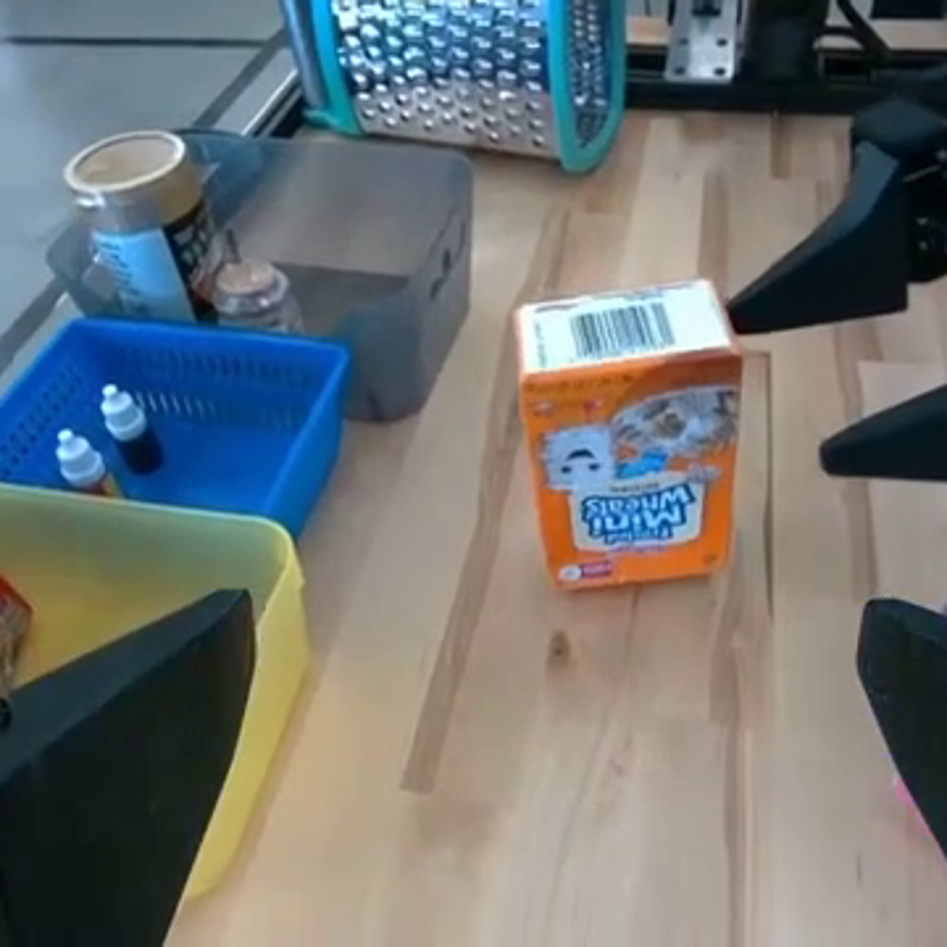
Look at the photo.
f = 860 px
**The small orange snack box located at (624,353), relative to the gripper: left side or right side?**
The answer is right.

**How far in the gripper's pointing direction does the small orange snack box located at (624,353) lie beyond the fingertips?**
173 mm along the approach axis.

